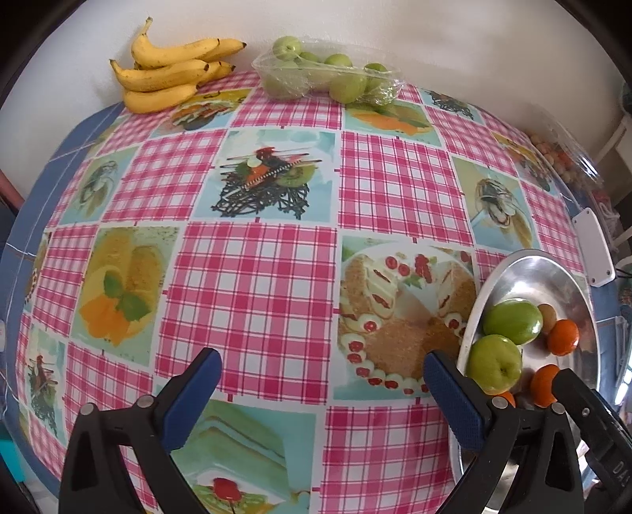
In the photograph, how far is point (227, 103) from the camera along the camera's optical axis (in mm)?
241

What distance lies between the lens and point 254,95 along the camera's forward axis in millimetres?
250

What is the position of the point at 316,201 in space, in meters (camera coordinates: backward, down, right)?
(-0.187, -0.062, -0.003)

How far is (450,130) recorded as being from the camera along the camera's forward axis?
9.60 inches

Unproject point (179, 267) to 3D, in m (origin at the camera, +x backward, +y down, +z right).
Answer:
(-0.162, -0.008, -0.107)

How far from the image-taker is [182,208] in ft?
0.59

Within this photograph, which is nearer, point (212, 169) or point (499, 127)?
point (212, 169)

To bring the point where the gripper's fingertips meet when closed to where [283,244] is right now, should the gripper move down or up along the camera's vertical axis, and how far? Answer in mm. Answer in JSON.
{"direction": "up", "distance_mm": 59}

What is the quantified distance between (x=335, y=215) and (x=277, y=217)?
1.77 inches

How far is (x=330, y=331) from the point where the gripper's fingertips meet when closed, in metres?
0.02

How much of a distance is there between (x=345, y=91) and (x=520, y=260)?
25.4 centimetres

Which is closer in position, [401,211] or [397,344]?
[397,344]

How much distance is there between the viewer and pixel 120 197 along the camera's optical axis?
0.604 ft

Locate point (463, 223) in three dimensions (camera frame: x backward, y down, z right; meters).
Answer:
(-0.190, -0.050, 0.131)

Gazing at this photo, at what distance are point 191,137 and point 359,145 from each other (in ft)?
0.61

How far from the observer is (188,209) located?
0.591 ft

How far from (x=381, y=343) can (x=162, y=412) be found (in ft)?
0.43

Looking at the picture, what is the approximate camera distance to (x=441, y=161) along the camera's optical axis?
8.49 inches

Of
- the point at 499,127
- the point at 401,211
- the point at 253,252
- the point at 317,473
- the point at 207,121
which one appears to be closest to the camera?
the point at 317,473

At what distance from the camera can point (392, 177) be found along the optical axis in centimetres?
20.1

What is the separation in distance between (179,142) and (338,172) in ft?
0.62

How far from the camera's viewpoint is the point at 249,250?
0.555 feet

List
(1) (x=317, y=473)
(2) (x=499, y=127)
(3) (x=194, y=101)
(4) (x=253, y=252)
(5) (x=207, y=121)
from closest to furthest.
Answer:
(1) (x=317, y=473) < (4) (x=253, y=252) < (5) (x=207, y=121) < (3) (x=194, y=101) < (2) (x=499, y=127)

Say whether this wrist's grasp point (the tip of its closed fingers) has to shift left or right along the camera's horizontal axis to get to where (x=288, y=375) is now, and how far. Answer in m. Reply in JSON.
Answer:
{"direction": "left", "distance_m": 0.019}

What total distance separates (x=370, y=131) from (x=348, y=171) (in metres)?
0.07

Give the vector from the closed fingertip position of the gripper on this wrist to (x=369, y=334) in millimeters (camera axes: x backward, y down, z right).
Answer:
(-23, 2, 32)

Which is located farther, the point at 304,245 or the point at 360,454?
the point at 304,245
